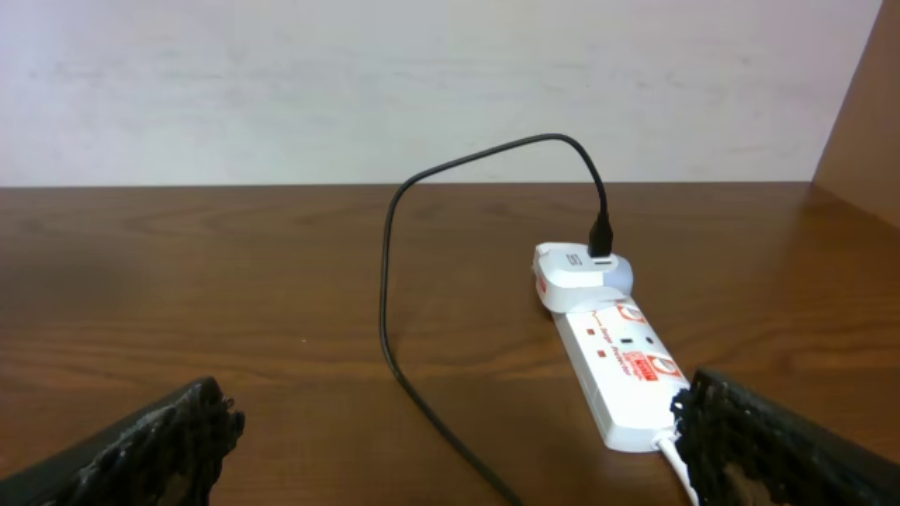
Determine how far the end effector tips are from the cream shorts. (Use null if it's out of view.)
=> null
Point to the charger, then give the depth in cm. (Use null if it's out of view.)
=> (383,281), 40.7 cm
